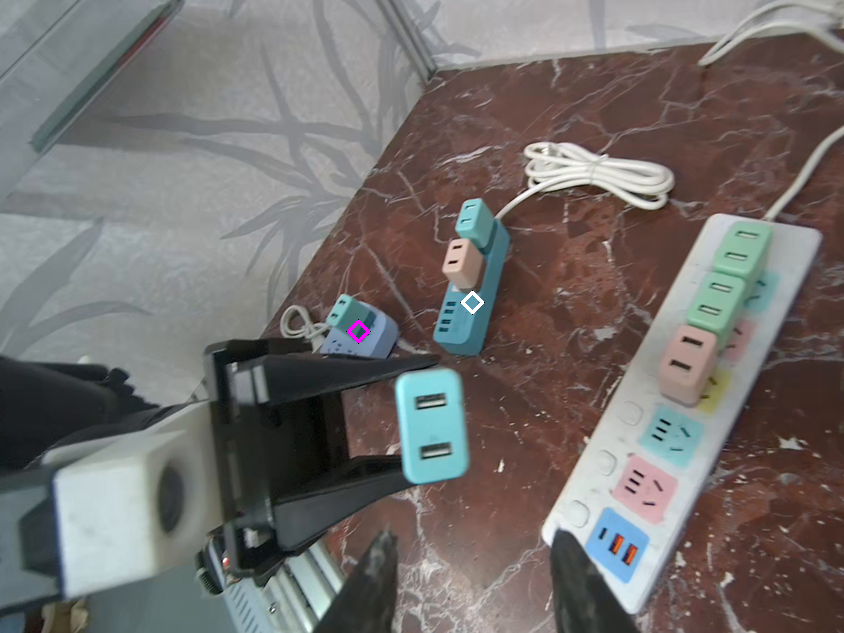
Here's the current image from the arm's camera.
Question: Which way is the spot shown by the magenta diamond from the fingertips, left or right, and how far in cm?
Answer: 13.7 cm to the left to line up with the spot shown by the magenta diamond.

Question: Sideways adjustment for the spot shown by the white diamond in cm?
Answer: For the spot shown by the white diamond: 0.9 cm to the right.

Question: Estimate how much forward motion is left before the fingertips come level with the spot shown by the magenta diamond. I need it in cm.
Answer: It's 36.7 cm.

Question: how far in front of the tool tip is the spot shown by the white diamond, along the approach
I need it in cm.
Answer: About 33.2 cm, forward only.

